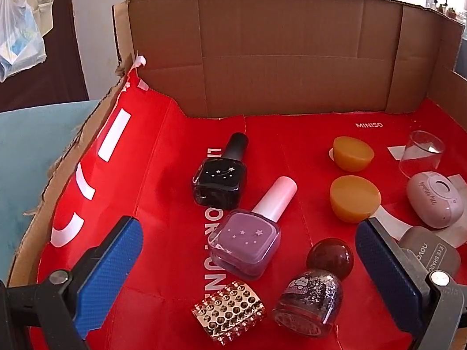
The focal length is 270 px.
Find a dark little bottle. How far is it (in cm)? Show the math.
Location: (219, 181)
Edge pixels: (201, 165), (246, 173)
Span in the image = √((246 − 201)² + (173 − 165)²) = 46 px
True span ≈ 3.2 cm
Depth = focal length × true span / span in the image = 270 × 3.2 / 46 = 18.8 cm
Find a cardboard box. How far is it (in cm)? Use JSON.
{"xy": [250, 50], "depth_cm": 25.2}
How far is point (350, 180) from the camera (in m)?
0.18
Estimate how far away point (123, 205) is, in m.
0.16
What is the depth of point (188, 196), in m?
0.20
